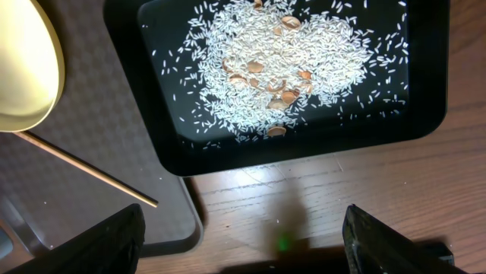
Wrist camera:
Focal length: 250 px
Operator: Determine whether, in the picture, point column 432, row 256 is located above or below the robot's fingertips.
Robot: Below.
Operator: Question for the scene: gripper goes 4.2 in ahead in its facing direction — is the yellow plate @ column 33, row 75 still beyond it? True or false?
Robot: True.
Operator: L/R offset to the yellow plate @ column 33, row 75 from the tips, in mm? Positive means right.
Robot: -246
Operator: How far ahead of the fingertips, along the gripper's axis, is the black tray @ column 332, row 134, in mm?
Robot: 166
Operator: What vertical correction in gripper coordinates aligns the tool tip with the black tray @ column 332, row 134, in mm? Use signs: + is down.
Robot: 35
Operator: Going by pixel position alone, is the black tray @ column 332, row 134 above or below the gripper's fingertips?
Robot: Above.
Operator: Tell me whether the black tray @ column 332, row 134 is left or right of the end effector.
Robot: right
